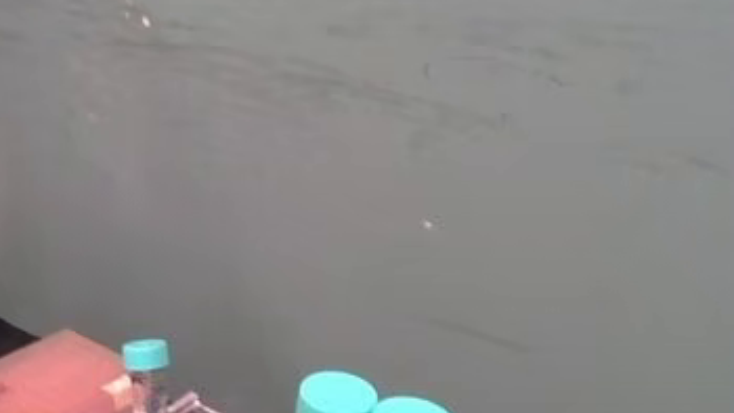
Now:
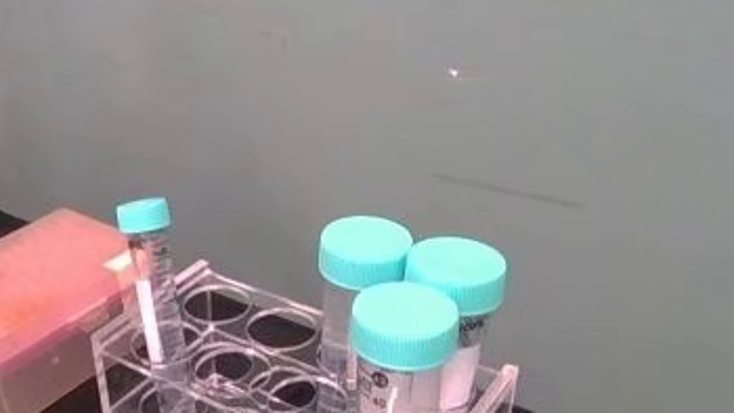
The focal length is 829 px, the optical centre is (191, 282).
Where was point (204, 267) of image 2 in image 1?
[194, 399]
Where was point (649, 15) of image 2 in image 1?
[598, 192]
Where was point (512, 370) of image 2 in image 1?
out of view
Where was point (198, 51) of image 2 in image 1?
[196, 182]
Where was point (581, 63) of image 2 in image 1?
[540, 227]
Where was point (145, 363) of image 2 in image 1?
out of view
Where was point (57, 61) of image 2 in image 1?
[63, 177]
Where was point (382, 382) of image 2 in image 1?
out of view
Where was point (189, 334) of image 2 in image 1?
out of view
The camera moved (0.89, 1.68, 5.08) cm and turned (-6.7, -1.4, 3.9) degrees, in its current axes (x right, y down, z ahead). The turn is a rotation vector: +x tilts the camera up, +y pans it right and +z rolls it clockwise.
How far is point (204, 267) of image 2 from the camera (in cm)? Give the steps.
Same point in image 1: (194, 399)
Lens distortion: small
Corrected for the turn = (194, 399) rotated by (6.7, 1.4, -3.9) degrees = (219, 300)
Disparity in y = 300 − 267 = 33 px
Pixels from centre = 300 − 282 = 18 px
Depth = (focal length × move down − pixels from centre × move ahead) / disparity = (829 × 1.68 − 18 × 5.08) / 33 = (1392.72 − 91.44) / 33 = 1301.28 / 33 = 39.4 cm
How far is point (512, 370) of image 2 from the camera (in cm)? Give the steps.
Same point in image 1: out of view, so can't triangulate
Estimated depth ≈ 30.9 cm
